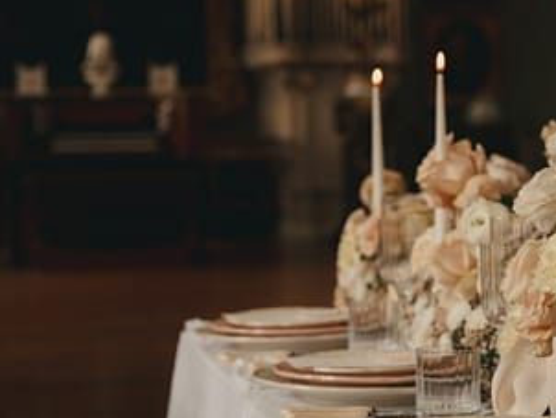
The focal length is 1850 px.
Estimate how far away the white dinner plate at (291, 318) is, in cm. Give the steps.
Edges: (220, 319), (347, 317)
Real size ~ 27.5 cm
Size in pixels = sqrt((347 - 220)**2 + (319 - 317)**2) = 127 px
Depth = focal length * real size / size in pixels = 1850 * 27.5 / 127 = 400.6 cm
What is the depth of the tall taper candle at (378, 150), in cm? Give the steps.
Edges: (377, 67), (377, 216)
Real size ~ 29.0 cm
Size in pixels = 216 - 67 = 149 px
Depth = focal length * real size / size in pixels = 1850 * 29.0 / 149 = 360.1 cm
